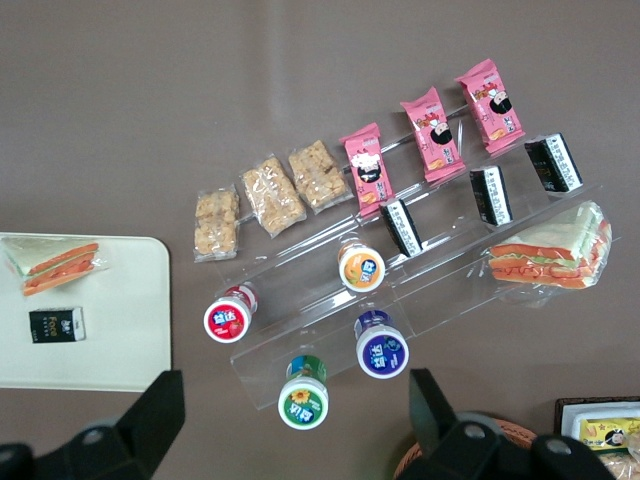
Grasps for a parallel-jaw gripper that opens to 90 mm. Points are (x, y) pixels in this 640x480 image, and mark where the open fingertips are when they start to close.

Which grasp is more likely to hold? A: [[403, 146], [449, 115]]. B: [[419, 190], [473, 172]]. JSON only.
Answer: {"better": "A", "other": "off_balance"}

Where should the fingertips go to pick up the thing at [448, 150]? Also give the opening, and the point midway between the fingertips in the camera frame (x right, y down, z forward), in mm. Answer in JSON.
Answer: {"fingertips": [[410, 162], [449, 118]], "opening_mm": 86, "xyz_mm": [157, -149, 575]}

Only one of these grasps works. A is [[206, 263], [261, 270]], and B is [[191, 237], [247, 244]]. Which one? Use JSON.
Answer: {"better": "B", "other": "finger_hits_object"}

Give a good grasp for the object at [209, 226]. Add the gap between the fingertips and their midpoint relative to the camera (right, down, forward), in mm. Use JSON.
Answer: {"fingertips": [[191, 218], [246, 237]], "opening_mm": 90, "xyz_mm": [-165, -19, 602]}

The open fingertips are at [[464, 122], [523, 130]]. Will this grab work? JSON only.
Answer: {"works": false, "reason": "blocked"}

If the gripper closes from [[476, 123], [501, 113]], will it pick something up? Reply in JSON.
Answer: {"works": false, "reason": "too_narrow"}

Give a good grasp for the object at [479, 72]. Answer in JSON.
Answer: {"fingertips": [[460, 129], [514, 104]]}

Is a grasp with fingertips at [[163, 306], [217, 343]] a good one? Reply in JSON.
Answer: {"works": false, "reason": "slips"}

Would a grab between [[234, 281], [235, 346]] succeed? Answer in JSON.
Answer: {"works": true}

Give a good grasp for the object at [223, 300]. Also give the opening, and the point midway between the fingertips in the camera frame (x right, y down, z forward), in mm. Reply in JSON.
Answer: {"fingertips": [[209, 296], [255, 331]], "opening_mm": 75, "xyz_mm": [-119, 96, 499]}

